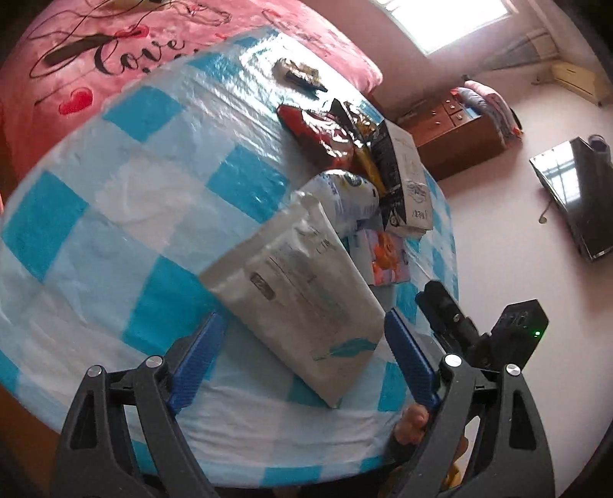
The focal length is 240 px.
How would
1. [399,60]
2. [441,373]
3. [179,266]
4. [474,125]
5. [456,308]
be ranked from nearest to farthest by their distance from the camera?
[441,373] < [179,266] < [456,308] < [474,125] < [399,60]

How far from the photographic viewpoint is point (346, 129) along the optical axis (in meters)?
0.243

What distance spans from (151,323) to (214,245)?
0.062 metres

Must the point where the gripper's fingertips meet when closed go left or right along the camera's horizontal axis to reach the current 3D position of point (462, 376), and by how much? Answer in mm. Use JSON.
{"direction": "right", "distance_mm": 53}

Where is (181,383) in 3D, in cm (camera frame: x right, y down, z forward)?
(-4.2, 4.6, 6.4)

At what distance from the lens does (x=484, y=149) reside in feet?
3.612

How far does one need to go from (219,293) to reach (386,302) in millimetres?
181

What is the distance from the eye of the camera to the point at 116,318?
0.091m

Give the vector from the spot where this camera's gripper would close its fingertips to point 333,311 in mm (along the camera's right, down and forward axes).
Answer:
(20, 4, 16)

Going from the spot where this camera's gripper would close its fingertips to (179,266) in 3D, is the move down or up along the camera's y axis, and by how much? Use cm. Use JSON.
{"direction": "up", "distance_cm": 2.5}

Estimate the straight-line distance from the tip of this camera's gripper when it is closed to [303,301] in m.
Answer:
0.010

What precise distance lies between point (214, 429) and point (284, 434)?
0.052 m

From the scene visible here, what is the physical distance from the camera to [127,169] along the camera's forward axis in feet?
0.366

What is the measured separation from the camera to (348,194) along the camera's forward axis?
19.2 centimetres

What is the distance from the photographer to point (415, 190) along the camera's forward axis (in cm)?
22.5

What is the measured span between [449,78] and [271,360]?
2.713 metres

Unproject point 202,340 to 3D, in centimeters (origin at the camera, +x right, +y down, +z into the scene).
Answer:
(-4.2, 3.7, 8.7)

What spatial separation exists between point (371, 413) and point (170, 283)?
20.7cm

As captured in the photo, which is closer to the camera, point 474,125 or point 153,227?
point 153,227

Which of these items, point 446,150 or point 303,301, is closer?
point 303,301

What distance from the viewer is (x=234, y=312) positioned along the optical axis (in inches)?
4.89

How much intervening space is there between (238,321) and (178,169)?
0.107 meters

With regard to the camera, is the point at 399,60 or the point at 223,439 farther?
the point at 399,60

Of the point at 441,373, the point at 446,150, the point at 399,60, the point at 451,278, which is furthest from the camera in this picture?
the point at 399,60

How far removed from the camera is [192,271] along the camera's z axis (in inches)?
4.98

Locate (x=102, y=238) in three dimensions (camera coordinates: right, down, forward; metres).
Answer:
(-0.111, -0.007, 0.095)

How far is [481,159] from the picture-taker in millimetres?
1160
